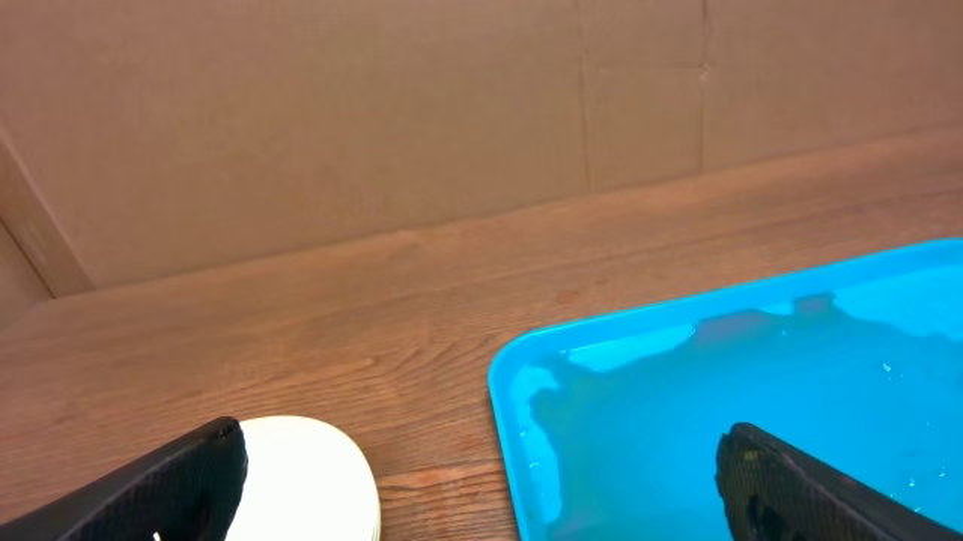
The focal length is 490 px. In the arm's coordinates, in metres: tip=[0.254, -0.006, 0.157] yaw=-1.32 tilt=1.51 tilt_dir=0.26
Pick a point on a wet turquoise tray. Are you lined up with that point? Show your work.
Wet turquoise tray: at (814, 353)
Spot straight below the gripper: below the image
Error right in the image ≈ 0.194 m
Error up in the image ≈ 0.186 m
Image right, in the arm's axes = (cos(yaw), sin(yaw)) = (cos(-1.32), sin(-1.32)) = (0.248, -0.969)
Image up, in the arm's axes = (-sin(yaw), cos(yaw)) = (0.969, 0.248)
Move = error right · image right + error up · image up = 0.194 · (0.248, -0.969) + 0.186 · (0.969, 0.248) = (0.228, -0.142) m
New position = tip + move = (0.254, -0.006) + (0.228, -0.142) = (0.482, -0.148) m
Distance to move = √(0.228² + (-0.142)²) = 0.269 m
Lined up (within 0.02 m)? 0.269 ≥ 0.02, so no
